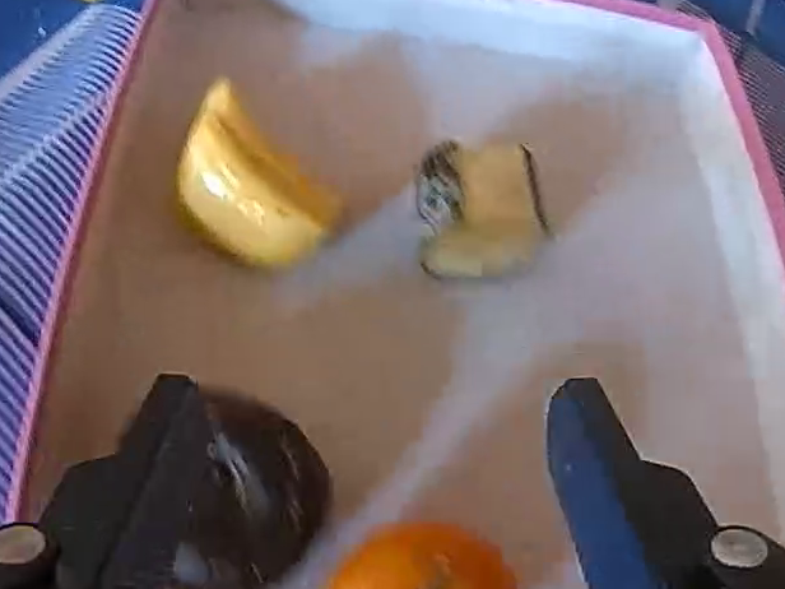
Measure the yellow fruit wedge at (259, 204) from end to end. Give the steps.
Actual size ≈ 4.2 cm
Endpoints: (190, 131), (306, 254)
Apparent size = √((306 - 190)² + (254 - 131)²) = 169 px
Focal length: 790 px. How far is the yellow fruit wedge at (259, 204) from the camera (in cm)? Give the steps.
Distance from the camera = focal length · actual size / apparent size = 790 · 4.2 / 169 = 19.6 cm
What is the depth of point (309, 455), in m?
0.151
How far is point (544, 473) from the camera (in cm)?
18.0
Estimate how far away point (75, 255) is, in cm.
16.5
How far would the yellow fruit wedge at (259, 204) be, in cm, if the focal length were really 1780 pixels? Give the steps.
Distance from the camera = focal length · actual size / apparent size = 1780 · 4.2 / 169 = 44.2 cm
